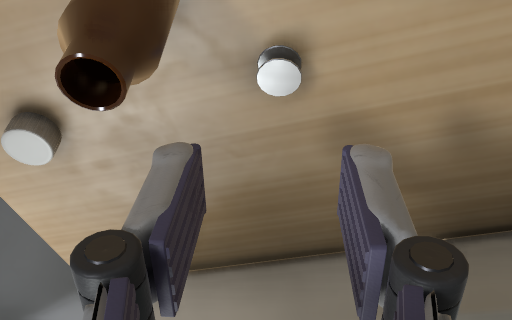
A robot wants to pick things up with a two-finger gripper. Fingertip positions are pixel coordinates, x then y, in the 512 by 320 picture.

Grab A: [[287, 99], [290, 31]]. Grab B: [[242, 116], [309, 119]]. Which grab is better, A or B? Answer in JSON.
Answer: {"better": "A", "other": "misses"}

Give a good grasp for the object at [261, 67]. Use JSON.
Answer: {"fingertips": [[235, 66], [324, 68]]}

